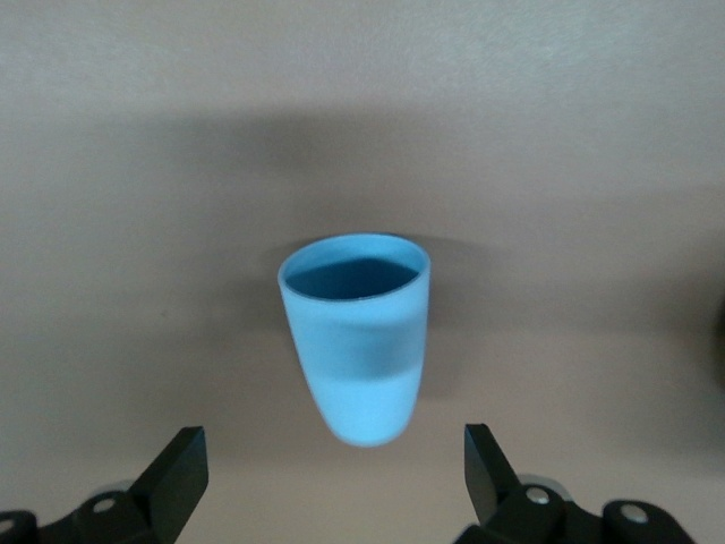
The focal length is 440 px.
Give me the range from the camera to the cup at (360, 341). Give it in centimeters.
20.8 centimeters
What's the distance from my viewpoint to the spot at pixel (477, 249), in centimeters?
25.6 centimeters
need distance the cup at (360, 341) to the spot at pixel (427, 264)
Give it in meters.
0.053 meters
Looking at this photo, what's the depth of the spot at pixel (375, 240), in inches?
10.2 inches
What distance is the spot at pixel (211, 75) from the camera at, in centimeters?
23.3 centimeters
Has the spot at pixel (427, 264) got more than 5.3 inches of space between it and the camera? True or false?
true
